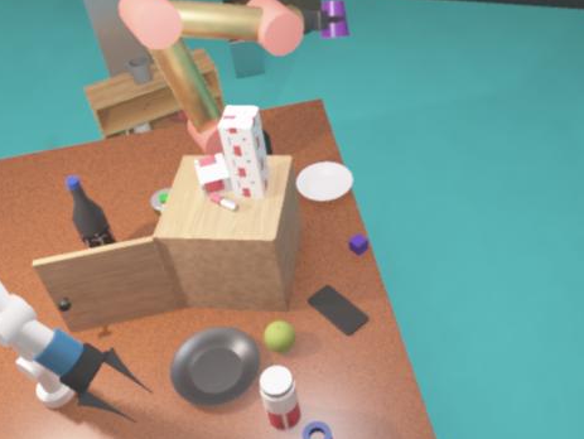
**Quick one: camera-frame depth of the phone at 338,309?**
About 1.61 m from the camera.

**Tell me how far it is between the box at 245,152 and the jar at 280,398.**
Estimated: 0.50 m.

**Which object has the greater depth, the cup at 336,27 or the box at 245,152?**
I'd go with the cup.

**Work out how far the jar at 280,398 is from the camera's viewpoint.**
Its depth is about 1.33 m.

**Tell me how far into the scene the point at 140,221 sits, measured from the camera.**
Somewhere near 1.90 m.

